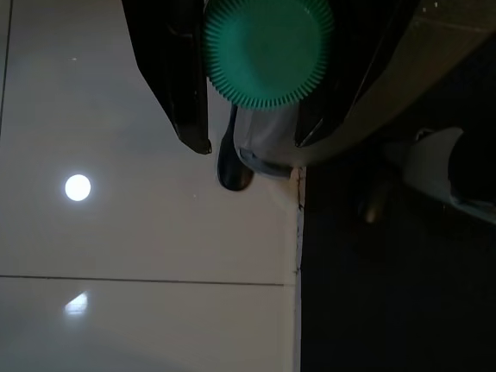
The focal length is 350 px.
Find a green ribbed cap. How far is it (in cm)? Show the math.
Pixel: (267, 40)
Endpoints: (204, 44), (331, 44)
Size in the image = 331 − 204 = 127 px
Actual size ≈ 2.9 cm
Distance = focal length × actual size ÷ size in the image = 350 × 2.9 ÷ 127 = 8.0 cm
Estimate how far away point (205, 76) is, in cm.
8.1
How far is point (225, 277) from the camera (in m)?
0.613
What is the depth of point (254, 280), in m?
0.614
